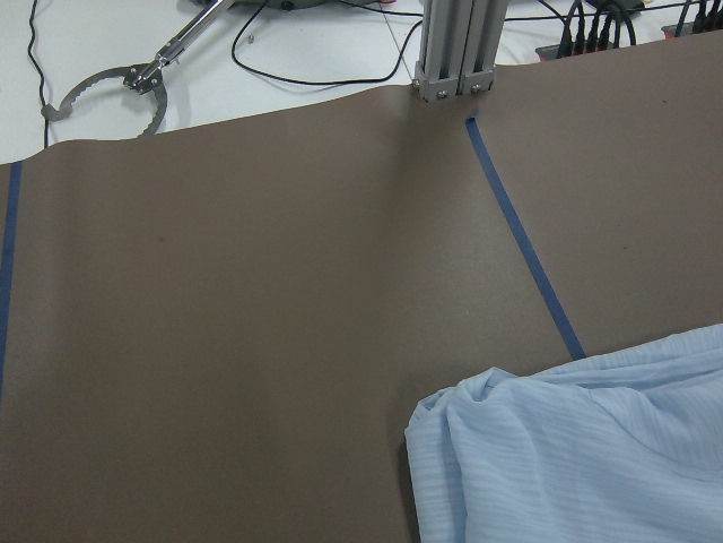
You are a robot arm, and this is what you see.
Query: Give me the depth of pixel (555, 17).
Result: 27.6in
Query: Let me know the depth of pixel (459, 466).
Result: 12.7in
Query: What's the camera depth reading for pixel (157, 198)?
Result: 17.3in
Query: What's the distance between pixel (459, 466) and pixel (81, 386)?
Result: 10.2in
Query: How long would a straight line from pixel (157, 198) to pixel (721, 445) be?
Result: 17.6in
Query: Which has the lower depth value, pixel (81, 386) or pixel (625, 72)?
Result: Pixel (81, 386)
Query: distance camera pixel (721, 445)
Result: 13.0in
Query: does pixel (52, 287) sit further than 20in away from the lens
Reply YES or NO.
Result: NO
